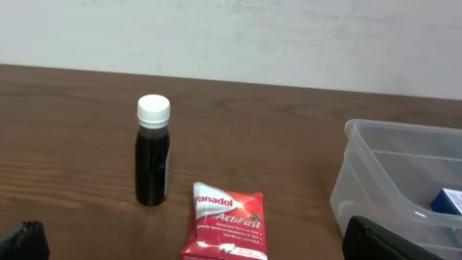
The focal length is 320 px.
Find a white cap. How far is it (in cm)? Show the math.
Location: (154, 103)
Endpoints: (153, 95), (153, 128)
Size in pixels = 128 - 95 = 33 px
Real size ≈ 3.0 cm
Depth = focal length × real size / size in pixels = 320 × 3.0 / 33 = 29.1 cm
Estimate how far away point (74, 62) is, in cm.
59.0
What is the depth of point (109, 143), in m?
0.41
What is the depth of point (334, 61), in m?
0.58
